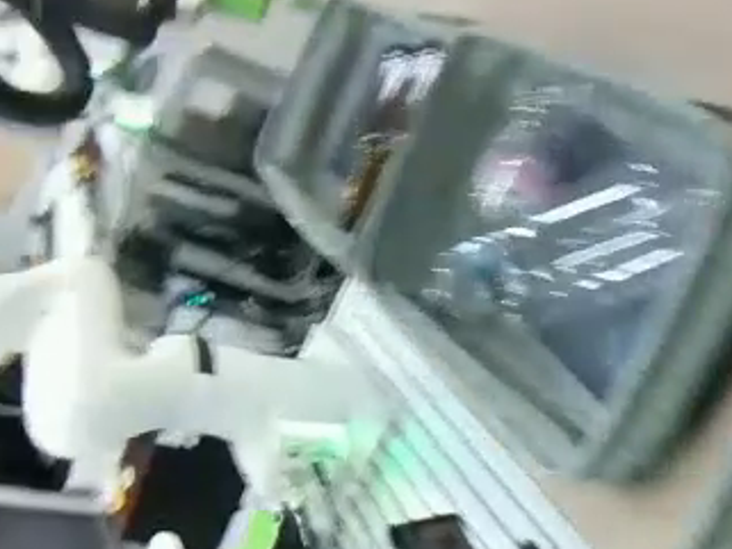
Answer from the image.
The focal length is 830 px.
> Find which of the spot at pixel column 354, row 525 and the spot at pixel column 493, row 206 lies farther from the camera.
The spot at pixel column 354, row 525.
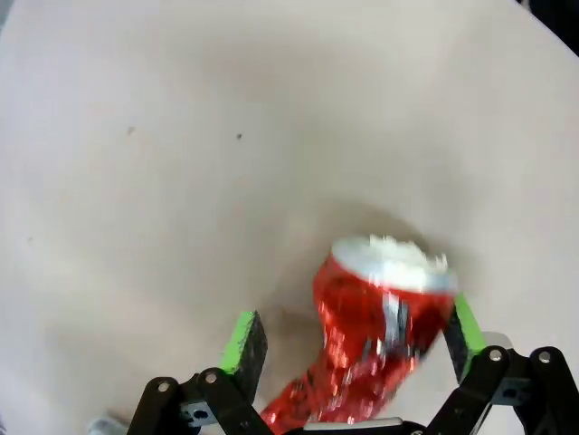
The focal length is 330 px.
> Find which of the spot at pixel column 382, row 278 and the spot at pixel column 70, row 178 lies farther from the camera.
The spot at pixel column 70, row 178.
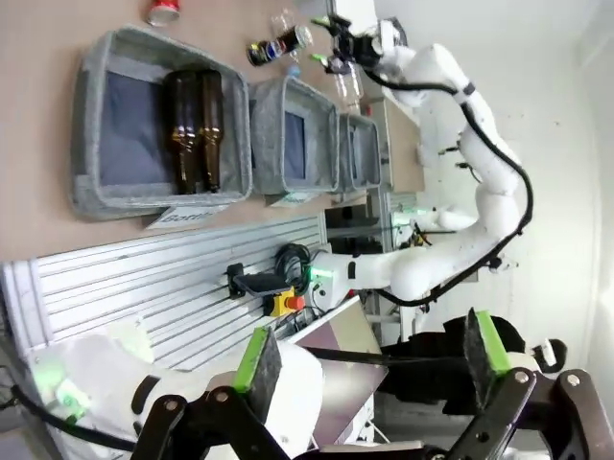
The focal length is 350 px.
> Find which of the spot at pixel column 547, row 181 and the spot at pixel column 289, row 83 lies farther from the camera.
The spot at pixel column 547, row 181.
